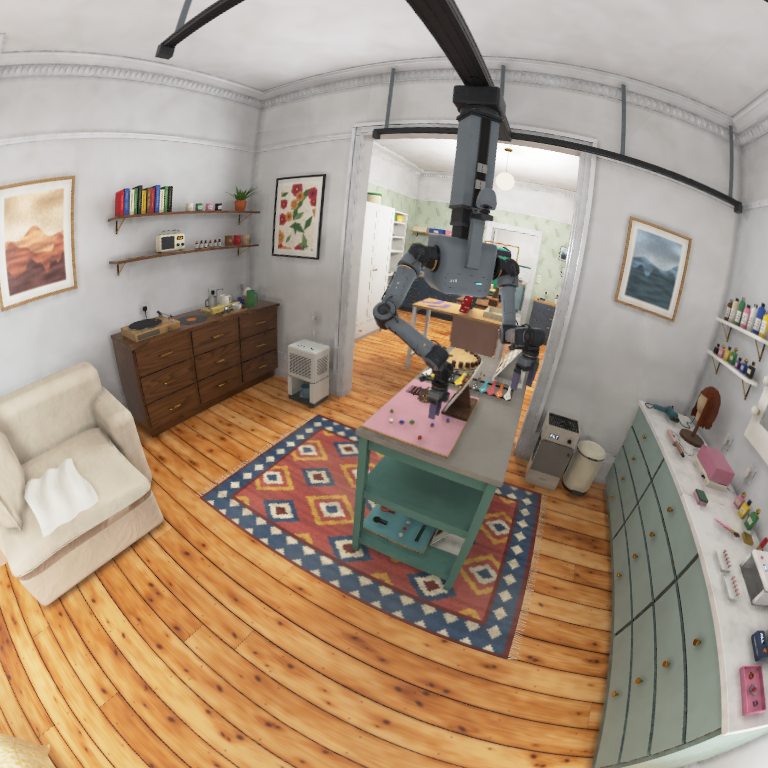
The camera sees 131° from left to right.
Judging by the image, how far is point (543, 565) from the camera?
1638 millimetres

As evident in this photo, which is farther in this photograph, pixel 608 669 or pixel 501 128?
pixel 501 128

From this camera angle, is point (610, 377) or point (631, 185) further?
point (610, 377)

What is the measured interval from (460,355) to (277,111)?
300.7cm

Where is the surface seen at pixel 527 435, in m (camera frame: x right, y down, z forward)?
(1.172, 0.421, 2.542)

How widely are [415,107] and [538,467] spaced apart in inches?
115.30

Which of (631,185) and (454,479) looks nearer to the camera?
(454,479)

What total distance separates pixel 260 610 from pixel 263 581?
0.175 m

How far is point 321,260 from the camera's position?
2.863 metres

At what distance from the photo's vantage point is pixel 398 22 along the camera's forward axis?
3.908 feet

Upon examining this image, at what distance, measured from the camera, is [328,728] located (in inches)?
31.55

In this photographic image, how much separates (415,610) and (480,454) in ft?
2.863

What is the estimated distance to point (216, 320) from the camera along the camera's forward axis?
8.410 feet

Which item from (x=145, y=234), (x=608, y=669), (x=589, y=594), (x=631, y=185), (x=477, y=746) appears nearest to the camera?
(x=477, y=746)

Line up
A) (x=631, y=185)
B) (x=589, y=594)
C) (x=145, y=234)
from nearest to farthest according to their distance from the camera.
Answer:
1. (x=589, y=594)
2. (x=631, y=185)
3. (x=145, y=234)

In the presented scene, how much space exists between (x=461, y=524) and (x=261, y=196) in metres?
3.375

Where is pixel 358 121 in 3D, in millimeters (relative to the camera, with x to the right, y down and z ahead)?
(-215, -2212, 2211)

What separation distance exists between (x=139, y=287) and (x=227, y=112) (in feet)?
6.140

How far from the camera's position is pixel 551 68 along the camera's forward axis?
4.417 ft

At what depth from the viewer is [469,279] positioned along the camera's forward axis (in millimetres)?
1494

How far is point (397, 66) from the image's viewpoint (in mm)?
1780

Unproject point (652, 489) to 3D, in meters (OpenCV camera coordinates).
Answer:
(1.495, 0.587, 1.377)

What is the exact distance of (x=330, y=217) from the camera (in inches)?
104.96
